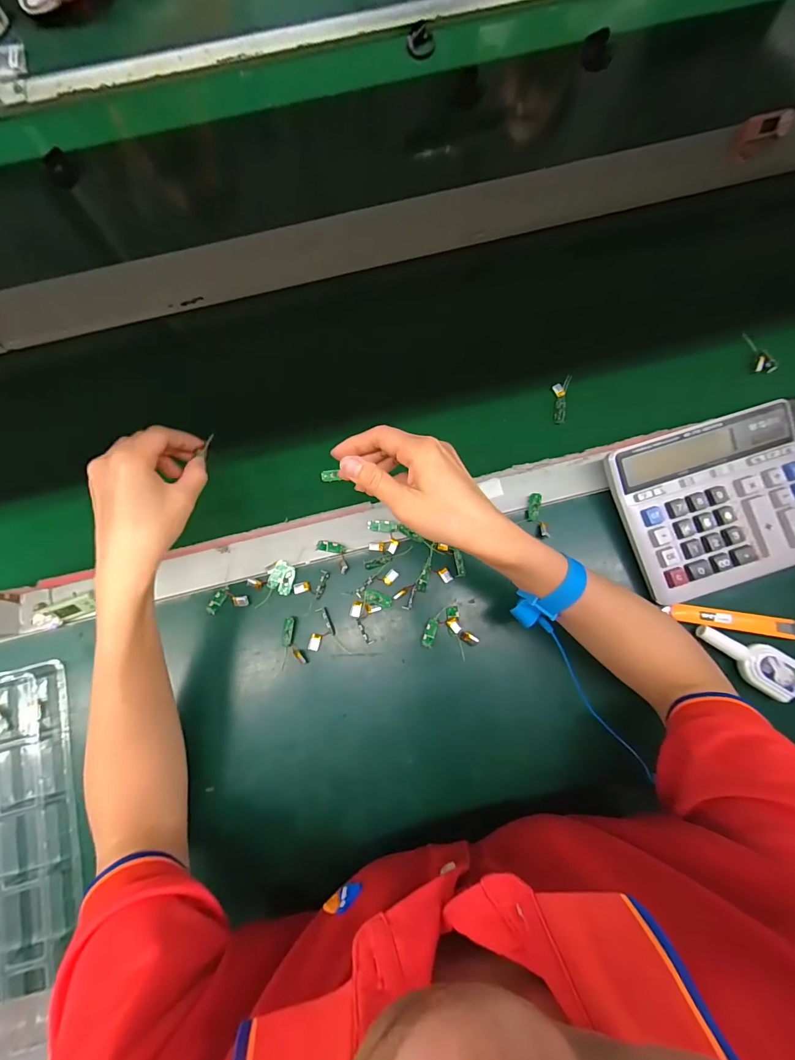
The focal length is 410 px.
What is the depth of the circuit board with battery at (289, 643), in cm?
40.4
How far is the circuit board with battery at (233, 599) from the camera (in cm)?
41.5
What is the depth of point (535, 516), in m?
0.425
